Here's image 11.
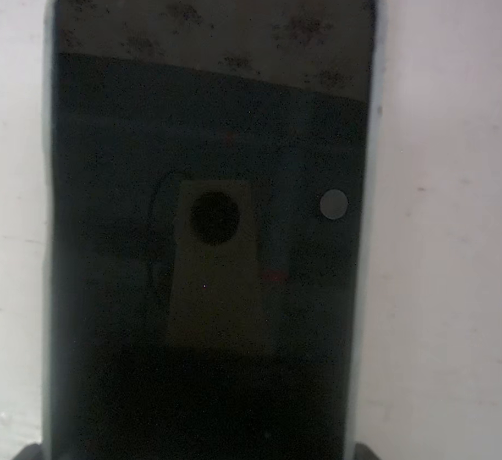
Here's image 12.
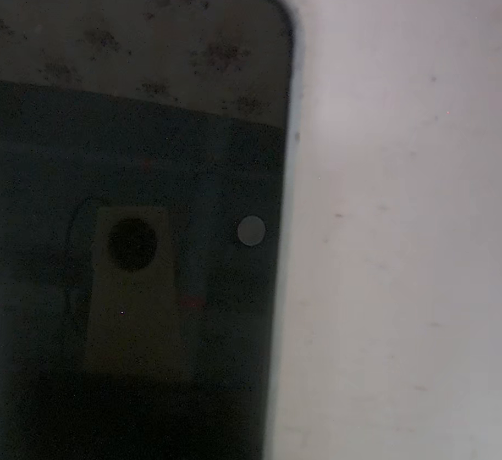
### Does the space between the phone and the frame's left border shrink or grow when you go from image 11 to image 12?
shrink

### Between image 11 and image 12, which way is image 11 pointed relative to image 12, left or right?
left

